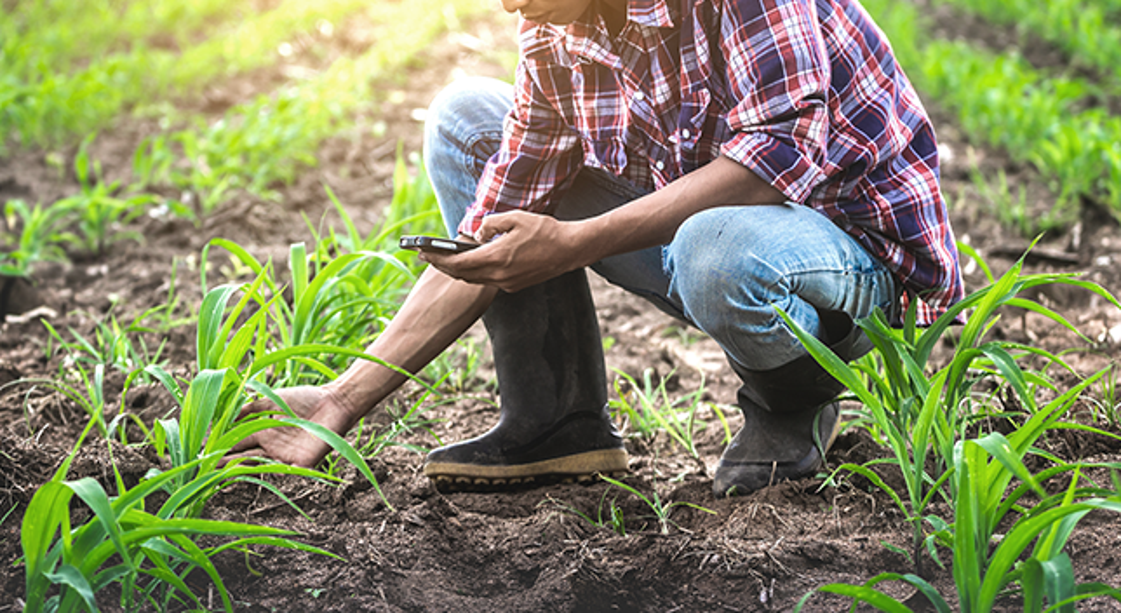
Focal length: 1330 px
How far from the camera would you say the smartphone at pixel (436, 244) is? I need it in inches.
72.5
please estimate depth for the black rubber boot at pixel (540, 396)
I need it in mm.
2106
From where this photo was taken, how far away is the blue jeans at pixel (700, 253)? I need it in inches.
73.3
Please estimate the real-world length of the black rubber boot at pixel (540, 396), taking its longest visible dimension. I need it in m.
0.357
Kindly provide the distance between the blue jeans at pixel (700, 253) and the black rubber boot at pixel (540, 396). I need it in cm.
39.8
